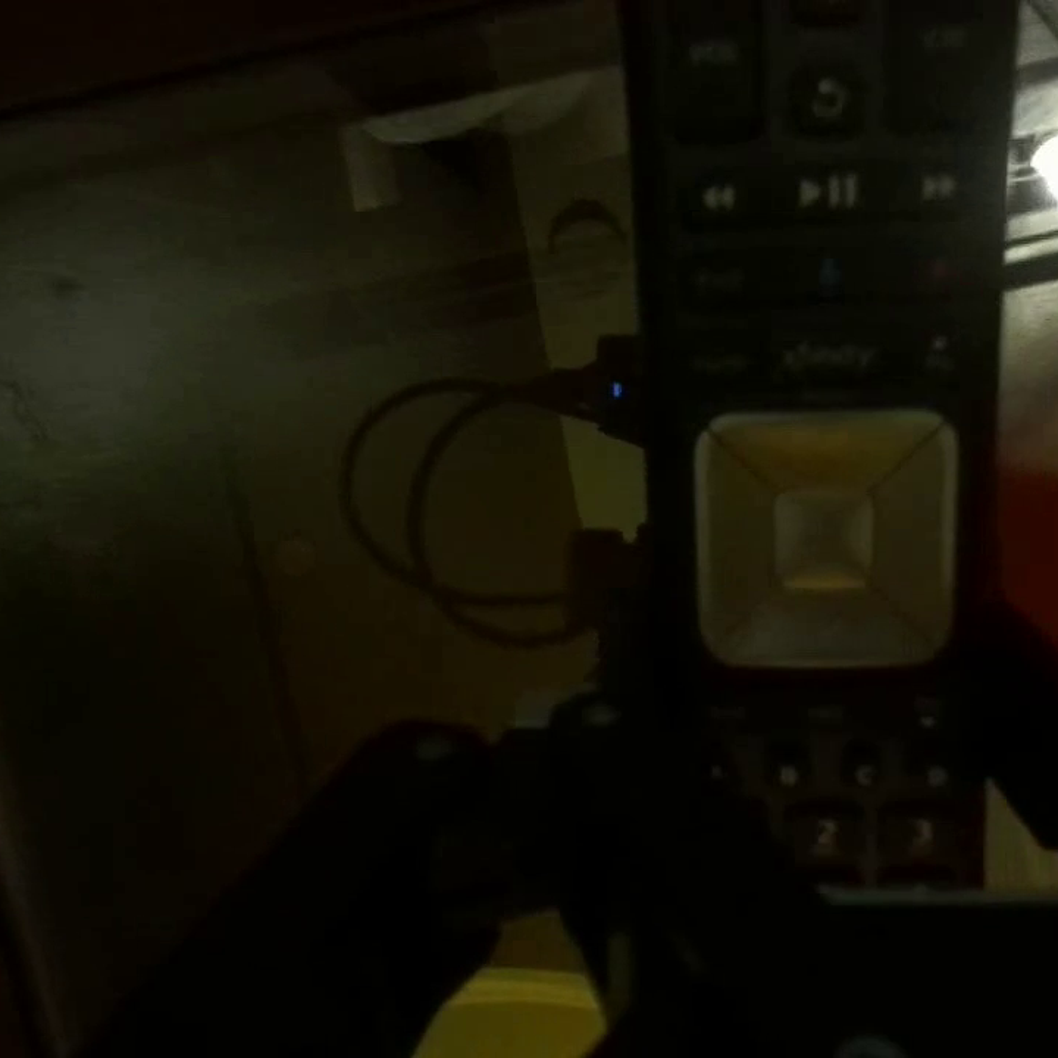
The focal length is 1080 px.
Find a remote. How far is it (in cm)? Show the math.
Pixel: (819, 108)
Endpoints: (647, 443), (994, 443)
Span in the image = 994 - 647 = 347 px
Real span ≈ 4.5 cm
Distance = focal length × real span / span in the image = 1080 × 4.5 / 347 = 14.0 cm
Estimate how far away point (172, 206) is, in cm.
28.2
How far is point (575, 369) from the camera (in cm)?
28.4
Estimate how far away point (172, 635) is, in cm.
30.7
